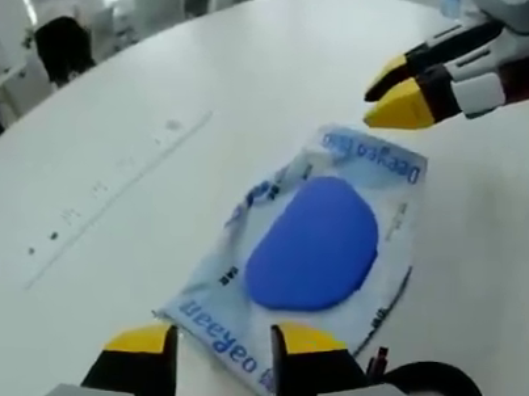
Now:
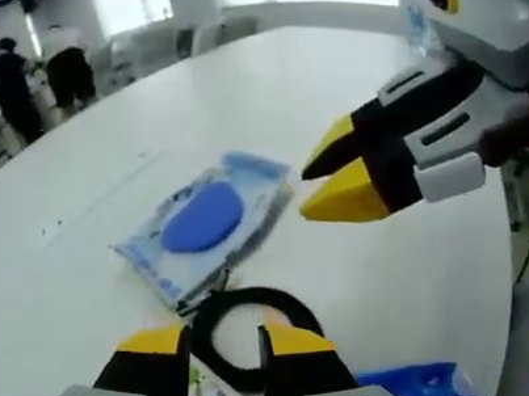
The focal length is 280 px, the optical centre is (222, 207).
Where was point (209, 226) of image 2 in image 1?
[326, 265]
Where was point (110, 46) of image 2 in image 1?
[112, 11]
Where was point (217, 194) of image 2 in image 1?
[324, 203]
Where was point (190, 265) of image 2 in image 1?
hidden
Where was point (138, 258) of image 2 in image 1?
[208, 338]
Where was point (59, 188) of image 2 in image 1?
[52, 178]
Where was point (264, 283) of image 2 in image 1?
[416, 359]
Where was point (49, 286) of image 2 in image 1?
[47, 353]
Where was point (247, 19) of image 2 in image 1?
out of view
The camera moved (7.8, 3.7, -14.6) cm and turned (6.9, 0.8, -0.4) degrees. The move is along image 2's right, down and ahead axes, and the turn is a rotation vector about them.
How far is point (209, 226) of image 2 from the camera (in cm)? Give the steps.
Same point in image 1: (326, 265)
Lens distortion: too large to triangulate
Depth ≈ 30.8 cm
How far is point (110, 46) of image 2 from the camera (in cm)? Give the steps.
Same point in image 1: (112, 11)
Lens distortion: too large to triangulate
Depth ≈ 224.1 cm
